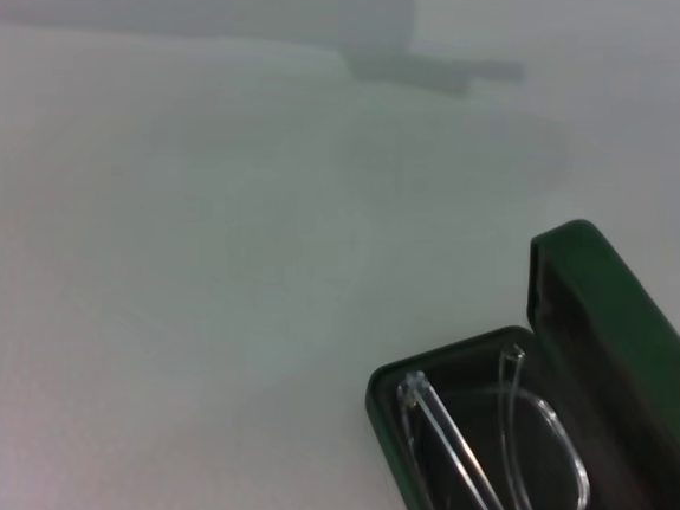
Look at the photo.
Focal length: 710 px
Point 62,320 appears at a camera distance of 10.4 inches.
The picture puts point 97,1 at a depth of 14.6 inches.
Relative to the camera, point 194,334 sits at a depth of 10.4 inches.
The picture puts point 452,129 at a depth of 13.4 inches.
Relative to the camera, point 388,200 is deeper than point 530,479 by 3.5 inches.
The range from the camera to point 162,139 is 12.6 inches.
